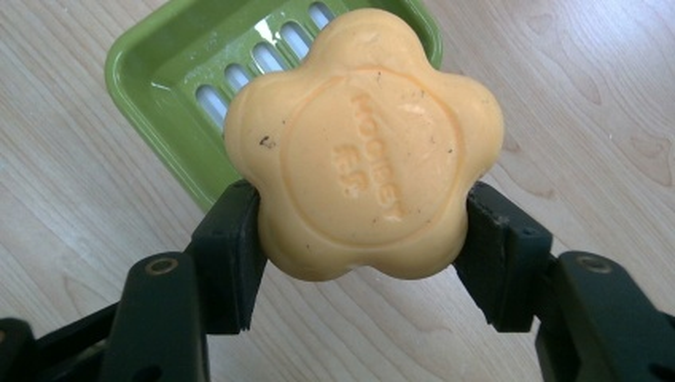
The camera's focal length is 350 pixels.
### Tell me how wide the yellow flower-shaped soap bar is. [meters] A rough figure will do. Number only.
0.06

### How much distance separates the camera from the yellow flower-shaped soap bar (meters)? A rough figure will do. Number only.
0.07

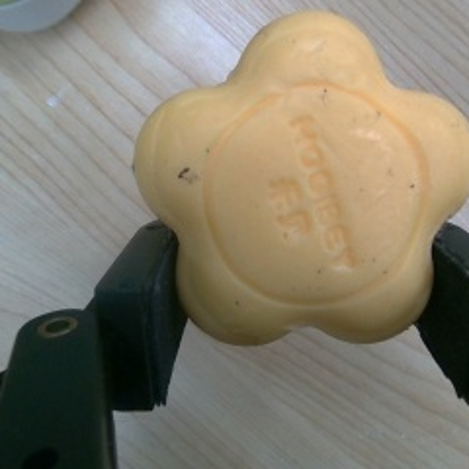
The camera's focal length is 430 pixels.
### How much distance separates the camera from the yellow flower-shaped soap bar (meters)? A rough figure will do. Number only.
0.07

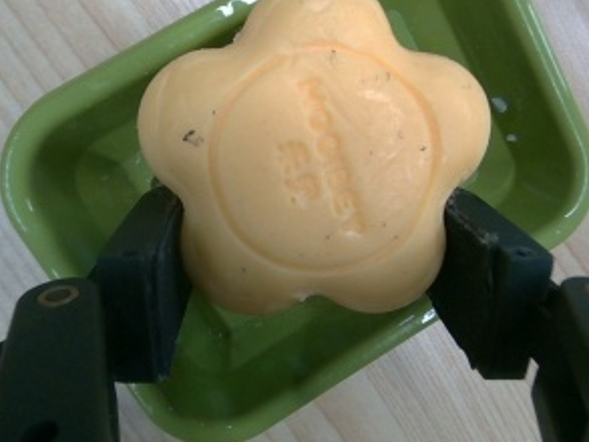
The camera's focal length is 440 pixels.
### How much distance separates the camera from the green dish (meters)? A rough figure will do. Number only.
0.11

